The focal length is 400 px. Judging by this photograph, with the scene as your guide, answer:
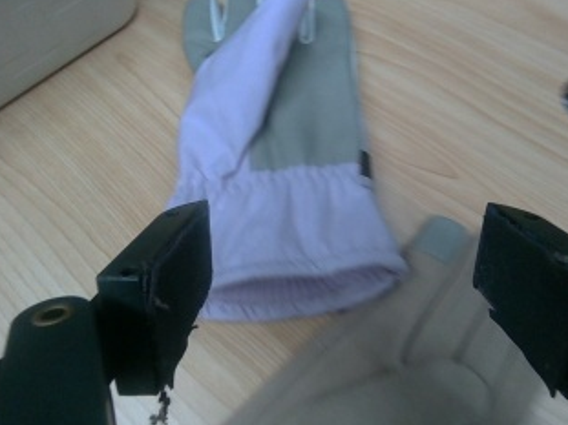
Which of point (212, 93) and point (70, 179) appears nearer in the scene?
point (212, 93)

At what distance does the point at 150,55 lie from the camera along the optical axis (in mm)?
284

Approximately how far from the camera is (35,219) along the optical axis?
0.231 metres

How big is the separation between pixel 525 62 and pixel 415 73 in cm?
7.2

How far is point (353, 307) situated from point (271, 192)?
6.6cm

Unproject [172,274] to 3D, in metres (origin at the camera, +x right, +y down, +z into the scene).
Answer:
(-0.022, 0.012, 0.079)

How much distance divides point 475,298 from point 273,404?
10.0 centimetres

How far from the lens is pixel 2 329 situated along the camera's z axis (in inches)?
7.99

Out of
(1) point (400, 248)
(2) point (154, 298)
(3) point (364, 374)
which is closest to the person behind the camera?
(2) point (154, 298)

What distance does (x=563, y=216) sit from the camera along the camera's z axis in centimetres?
20.0

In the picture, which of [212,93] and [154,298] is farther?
[212,93]

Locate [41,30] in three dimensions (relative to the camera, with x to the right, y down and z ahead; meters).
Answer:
(-0.154, -0.116, 0.257)

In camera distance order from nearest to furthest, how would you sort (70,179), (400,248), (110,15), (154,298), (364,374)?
(154,298), (364,374), (400,248), (70,179), (110,15)

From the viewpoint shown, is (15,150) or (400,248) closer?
(400,248)

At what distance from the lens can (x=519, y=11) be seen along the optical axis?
27.2cm

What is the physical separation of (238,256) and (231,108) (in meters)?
0.083

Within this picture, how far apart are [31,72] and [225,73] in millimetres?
149

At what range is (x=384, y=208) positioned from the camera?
0.212 m

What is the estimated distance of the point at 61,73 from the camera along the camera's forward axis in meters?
0.284

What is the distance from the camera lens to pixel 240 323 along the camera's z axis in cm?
19.2

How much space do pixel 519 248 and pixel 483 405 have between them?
0.099 meters

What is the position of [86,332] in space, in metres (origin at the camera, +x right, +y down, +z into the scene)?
(-0.031, 0.019, 0.063)

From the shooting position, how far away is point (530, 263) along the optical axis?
0.077 m
